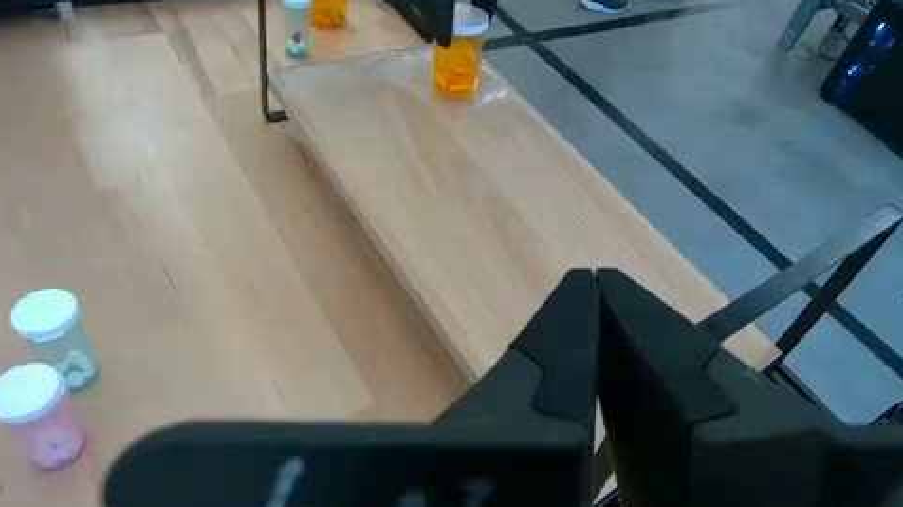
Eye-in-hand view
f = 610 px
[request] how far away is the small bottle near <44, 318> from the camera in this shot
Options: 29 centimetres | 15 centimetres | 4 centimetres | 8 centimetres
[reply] 29 centimetres
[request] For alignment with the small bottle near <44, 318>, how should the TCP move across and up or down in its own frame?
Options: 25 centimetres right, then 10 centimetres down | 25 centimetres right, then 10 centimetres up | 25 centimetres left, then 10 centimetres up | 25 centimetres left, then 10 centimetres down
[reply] 25 centimetres left, then 10 centimetres down
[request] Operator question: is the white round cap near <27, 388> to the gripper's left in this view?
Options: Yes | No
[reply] Yes
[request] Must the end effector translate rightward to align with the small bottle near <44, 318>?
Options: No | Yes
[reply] No
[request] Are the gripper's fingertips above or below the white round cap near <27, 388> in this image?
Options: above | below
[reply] above
